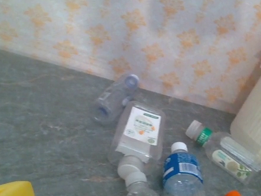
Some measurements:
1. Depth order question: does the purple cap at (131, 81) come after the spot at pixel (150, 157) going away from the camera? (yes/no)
yes
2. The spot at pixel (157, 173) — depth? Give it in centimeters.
41.1 centimeters or so.
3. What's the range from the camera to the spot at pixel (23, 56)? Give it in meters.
Roughly 0.586 meters from the viewpoint.
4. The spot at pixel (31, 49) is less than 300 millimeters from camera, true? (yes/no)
no
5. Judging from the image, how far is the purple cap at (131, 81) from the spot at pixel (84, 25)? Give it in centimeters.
Approximately 17.4 centimeters.
